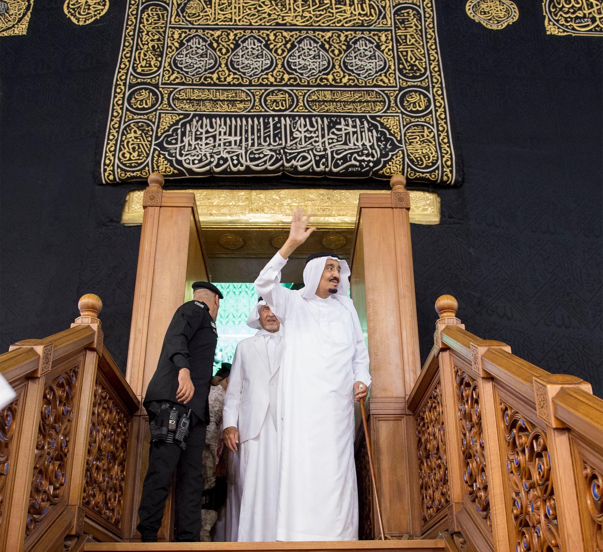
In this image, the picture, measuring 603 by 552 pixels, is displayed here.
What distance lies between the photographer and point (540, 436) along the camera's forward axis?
191cm

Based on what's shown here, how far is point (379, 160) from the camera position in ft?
17.4

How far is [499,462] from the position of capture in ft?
7.30

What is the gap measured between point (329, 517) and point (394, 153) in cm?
301

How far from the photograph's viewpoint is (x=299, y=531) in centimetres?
323

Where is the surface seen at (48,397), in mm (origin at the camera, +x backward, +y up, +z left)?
(-2479, -440, 912)

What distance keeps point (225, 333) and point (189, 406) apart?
417 centimetres

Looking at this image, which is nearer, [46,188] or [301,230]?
[301,230]

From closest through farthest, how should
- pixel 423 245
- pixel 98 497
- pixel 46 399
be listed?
pixel 46 399, pixel 98 497, pixel 423 245

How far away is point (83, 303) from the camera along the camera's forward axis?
3004 millimetres

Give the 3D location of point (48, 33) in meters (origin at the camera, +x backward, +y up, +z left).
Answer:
(-5.98, 2.11, 2.20)

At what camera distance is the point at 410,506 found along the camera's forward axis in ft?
11.5

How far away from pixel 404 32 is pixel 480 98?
933 millimetres

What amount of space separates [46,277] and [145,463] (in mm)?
1961

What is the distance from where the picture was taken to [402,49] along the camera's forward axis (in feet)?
19.3

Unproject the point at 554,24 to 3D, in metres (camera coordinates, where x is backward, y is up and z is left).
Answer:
(-6.10, 2.24, -2.25)

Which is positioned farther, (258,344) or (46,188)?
(46,188)

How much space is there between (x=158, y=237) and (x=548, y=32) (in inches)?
157

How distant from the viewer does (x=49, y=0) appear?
6215 mm

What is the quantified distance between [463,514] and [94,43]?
504 centimetres

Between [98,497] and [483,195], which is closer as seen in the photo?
[98,497]

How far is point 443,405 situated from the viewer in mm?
2861

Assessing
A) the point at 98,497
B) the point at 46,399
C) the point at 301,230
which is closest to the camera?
the point at 46,399
